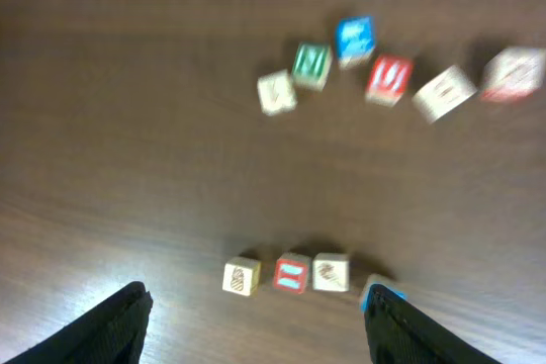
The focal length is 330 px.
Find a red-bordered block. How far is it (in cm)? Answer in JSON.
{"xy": [393, 67], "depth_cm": 29.8}
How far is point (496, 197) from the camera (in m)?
0.299
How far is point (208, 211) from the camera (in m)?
0.390
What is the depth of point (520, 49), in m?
0.294
